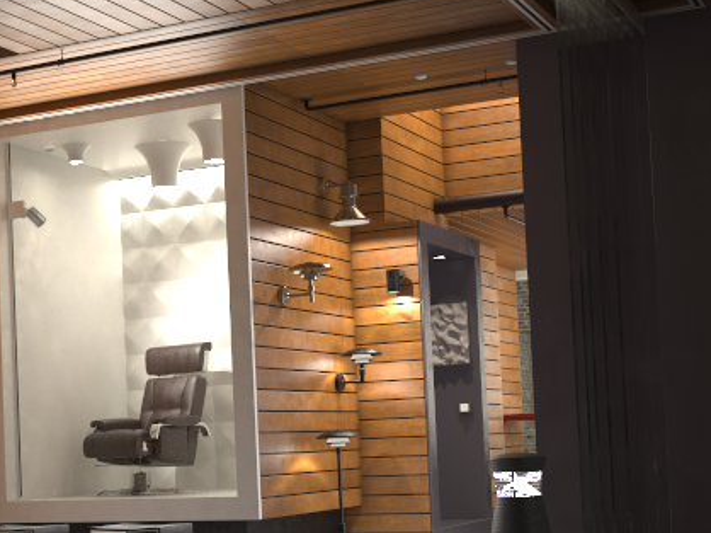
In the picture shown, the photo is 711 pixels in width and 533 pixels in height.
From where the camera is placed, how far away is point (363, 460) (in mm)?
10756

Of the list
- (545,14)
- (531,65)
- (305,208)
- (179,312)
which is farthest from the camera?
(179,312)

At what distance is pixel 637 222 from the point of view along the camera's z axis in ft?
26.0

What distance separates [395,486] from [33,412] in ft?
8.52

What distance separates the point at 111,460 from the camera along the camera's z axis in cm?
1051

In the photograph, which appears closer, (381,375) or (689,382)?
(689,382)

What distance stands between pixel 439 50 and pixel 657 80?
121cm

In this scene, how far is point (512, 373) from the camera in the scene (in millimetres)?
16004

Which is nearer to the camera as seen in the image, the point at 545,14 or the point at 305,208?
the point at 545,14

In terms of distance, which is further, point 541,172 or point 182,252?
point 182,252

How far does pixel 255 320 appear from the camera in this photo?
30.6ft

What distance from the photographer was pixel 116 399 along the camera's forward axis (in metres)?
11.3

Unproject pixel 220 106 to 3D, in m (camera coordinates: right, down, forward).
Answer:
(-0.86, -1.01, 9.58)

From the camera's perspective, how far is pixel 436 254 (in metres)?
11.7

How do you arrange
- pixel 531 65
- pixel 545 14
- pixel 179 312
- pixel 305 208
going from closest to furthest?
1. pixel 545 14
2. pixel 531 65
3. pixel 305 208
4. pixel 179 312

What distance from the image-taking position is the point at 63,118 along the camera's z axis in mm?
9900

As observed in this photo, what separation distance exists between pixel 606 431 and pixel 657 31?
7.91 ft

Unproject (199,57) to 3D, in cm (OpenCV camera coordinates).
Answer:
(-92, -123, 892)

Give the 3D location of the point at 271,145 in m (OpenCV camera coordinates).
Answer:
(-0.55, -0.77, 9.78)

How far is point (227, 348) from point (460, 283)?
198 centimetres

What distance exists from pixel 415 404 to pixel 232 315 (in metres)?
1.90

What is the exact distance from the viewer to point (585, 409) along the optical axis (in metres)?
7.57

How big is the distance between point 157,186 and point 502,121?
2.98 metres
